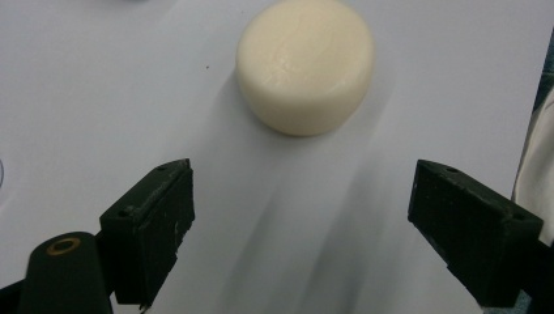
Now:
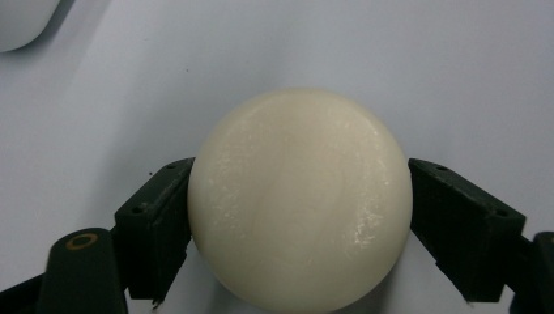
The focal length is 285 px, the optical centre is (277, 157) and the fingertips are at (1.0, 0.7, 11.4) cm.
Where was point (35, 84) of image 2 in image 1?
[143, 14]
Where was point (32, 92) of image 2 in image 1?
[139, 18]
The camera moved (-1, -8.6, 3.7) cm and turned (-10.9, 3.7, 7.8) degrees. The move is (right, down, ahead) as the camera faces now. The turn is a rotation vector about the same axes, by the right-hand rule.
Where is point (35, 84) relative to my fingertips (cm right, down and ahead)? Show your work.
Match in image 1: (143, 14)
Lens distortion: small
Without the rotation = (143, 14) rotated by (10.9, -3.7, -7.8) degrees = (76, -44)
Disparity in y = -44 - 84 = -128 px
Pixels from centre = -44 - 157 = -201 px
Depth = (focal length * move down - pixels from centre * move ahead) / disparity = (285 * (-8.6) - (-201) * 3.7) / (-128) = (-2451 - (-743.7)) / (-128) = -1707.3 / (-128) = 13.3 cm
Right of the camera = (x - centre x) * depth / focal length = (35 - 277) * 13.3 / 285 = -11.3 cm
Down from the camera = (y - centre y) * depth / focal length = (84 - 157) * 13.3 / 285 = -3.4 cm
From the fingertips = (right, down, depth) - fingertips = (-11.3, -3.4, 13.3) - (1.0, 0.7, 11.4) = (-12.3, -4.1, 1.9) cm
Between the fingers? no
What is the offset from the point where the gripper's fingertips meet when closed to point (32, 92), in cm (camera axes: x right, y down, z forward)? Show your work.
Match in image 1: (139, 18)
Lens distortion: small
Without the rotation = (139, 18) rotated by (10.9, -3.7, -7.8) degrees = (72, -38)
Disparity in y = -38 - 92 = -130 px
Pixels from centre = -38 - 157 = -195 px
Depth = (focal length * move down - pixels from centre * move ahead) / disparity = (285 * (-8.6) - (-195) * 3.7) / (-130) = (-2451 - (-721.5)) / (-130) = -1729.5 / (-130) = 13.3 cm
Right of the camera: about -11.6 cm
Down from the camera: about -3.1 cm
From the fingertips = (right, down, depth) - fingertips = (-11.6, -3.1, 13.3) - (1.0, 0.7, 11.4) = (-12.6, -3.8, 1.9) cm
Between the fingers? no
